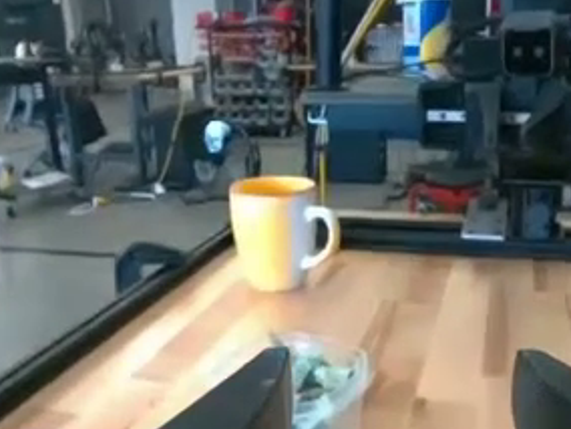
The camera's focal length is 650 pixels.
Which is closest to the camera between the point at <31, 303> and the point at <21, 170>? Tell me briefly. It looks like the point at <31, 303> is nearer.
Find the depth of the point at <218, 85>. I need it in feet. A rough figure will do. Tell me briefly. The point at <218, 85> sits about 13 feet away.
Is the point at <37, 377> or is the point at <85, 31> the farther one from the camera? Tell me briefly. The point at <85, 31> is more distant.
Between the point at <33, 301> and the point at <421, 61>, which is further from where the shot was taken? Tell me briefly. The more distant is the point at <33, 301>.
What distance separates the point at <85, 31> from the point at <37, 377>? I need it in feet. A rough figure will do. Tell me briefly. Around 13 feet.
